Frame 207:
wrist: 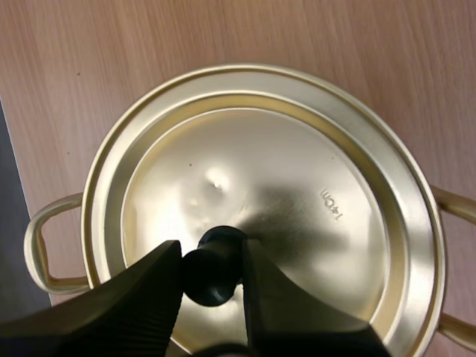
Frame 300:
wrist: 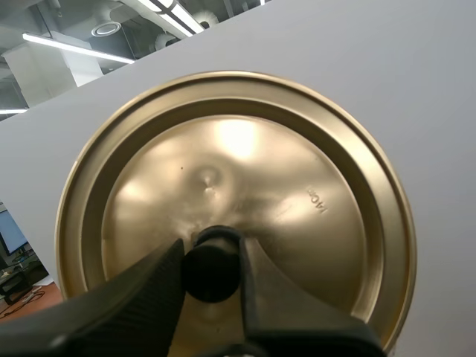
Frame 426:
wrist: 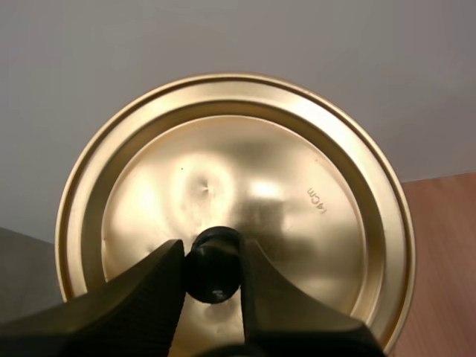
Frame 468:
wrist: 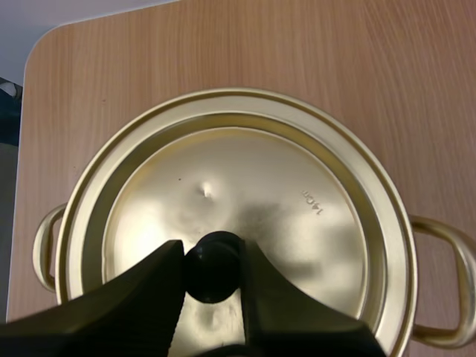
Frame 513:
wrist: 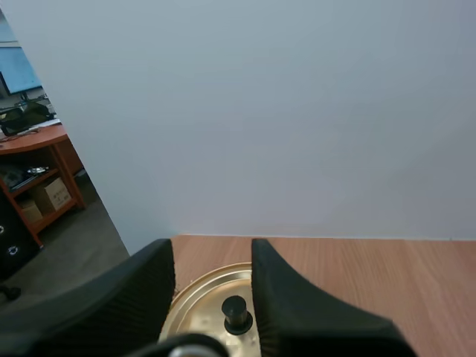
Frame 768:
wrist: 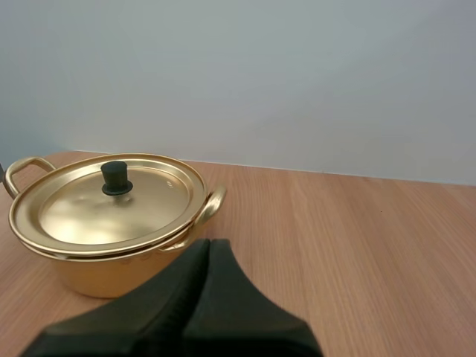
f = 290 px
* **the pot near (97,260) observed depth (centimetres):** 22
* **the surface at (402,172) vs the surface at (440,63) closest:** surface at (440,63)
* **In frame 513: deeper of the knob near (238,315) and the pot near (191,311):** pot
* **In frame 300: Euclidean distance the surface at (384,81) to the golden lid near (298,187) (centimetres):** 28
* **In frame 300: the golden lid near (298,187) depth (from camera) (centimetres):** 15
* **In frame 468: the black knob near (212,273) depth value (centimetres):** 12
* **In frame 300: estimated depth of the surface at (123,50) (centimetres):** 411
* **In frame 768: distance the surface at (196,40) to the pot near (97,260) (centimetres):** 32
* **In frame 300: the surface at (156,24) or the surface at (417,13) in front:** surface at (417,13)
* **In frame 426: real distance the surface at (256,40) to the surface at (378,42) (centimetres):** 13
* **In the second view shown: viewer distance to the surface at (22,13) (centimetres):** 307
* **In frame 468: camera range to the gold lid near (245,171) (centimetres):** 15
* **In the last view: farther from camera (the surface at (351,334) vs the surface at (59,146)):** surface at (59,146)
